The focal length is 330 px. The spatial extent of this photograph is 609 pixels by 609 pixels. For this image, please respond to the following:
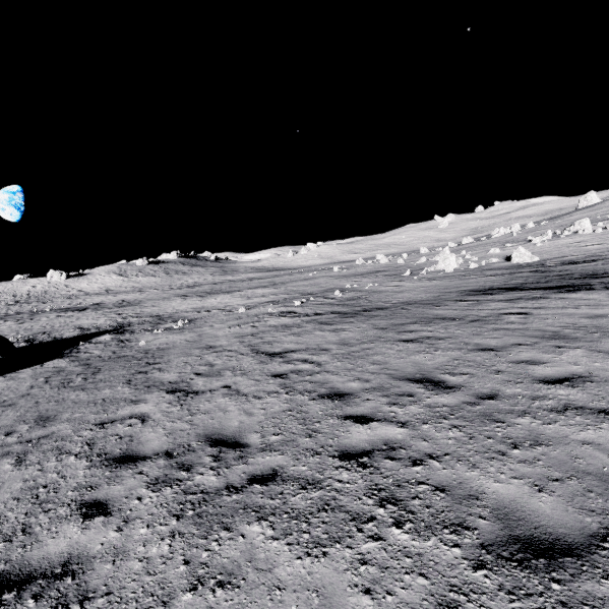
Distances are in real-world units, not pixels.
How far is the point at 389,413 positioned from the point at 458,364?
2.69 metres

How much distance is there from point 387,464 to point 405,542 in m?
1.21

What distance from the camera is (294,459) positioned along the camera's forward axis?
4.87 metres

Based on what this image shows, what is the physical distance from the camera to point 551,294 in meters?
13.3

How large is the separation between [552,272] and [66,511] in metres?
22.9

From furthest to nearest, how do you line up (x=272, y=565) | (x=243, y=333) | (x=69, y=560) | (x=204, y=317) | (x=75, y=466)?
(x=204, y=317)
(x=243, y=333)
(x=75, y=466)
(x=69, y=560)
(x=272, y=565)

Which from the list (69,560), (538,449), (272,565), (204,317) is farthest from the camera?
(204,317)

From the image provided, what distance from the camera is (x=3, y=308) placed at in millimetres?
50082

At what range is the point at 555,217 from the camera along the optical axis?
201 ft

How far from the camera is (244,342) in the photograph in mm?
13137

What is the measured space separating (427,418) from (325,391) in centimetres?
228

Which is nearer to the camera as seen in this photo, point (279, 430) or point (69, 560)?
point (69, 560)

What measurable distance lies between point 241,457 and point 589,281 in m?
17.3

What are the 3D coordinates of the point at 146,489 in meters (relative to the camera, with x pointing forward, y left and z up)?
(4.69, 2.27, -2.66)

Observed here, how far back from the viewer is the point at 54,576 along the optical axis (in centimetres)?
346

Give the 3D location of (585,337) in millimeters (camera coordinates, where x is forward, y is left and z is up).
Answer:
(8068, -6823, -794)

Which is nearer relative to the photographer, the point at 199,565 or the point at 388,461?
the point at 199,565

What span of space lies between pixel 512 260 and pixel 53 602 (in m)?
30.2

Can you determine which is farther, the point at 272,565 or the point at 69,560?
the point at 69,560

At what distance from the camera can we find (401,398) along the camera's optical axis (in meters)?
6.30

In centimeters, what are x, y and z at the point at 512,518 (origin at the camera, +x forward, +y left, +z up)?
(337, -210, -215)

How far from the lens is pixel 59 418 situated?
8105 mm

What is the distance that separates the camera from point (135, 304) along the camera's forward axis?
37.3 metres
